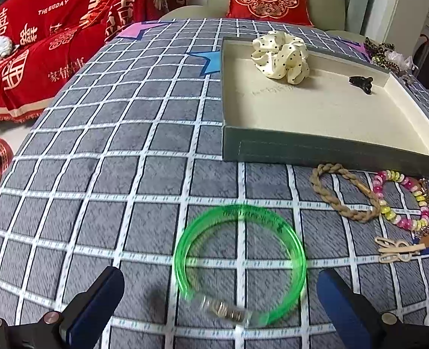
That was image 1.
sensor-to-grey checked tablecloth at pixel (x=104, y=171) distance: 17.3 cm.
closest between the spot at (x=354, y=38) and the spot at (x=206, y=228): The spot at (x=206, y=228).
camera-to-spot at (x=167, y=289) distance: 11.9 cm.
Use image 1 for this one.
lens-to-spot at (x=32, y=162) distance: 18.2 cm.
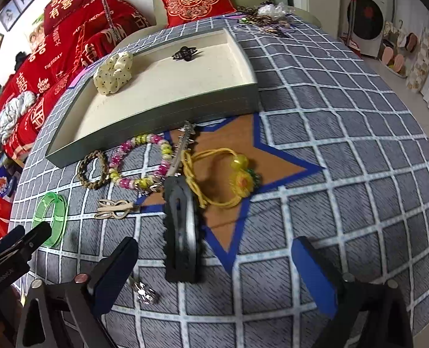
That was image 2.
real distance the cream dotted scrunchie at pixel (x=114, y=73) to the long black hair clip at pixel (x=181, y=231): 27.7 cm.
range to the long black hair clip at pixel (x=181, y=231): 12.7 cm.
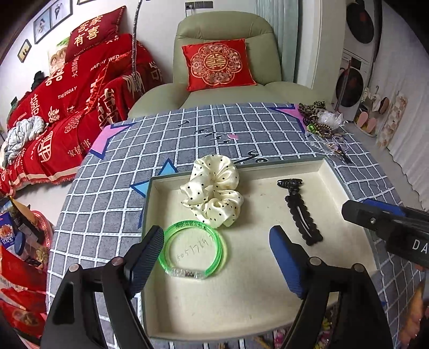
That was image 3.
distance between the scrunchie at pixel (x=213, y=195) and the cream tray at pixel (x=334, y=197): 20.0 cm.
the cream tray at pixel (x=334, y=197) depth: 22.2 cm.
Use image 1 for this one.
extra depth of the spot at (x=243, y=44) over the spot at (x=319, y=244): 14.9 cm.
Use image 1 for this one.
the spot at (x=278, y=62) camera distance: 24.5 cm.
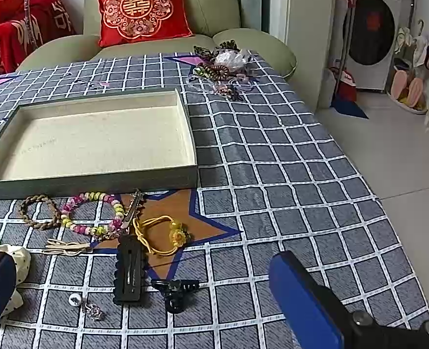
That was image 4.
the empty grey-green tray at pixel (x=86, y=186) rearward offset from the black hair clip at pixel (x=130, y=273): 6.1 cm.
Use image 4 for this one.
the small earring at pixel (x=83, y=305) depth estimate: 23.3 cm.
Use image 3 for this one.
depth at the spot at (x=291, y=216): 21.0 cm.
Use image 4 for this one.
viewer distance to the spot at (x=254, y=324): 24.0 cm.
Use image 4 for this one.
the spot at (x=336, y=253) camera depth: 30.2 cm.
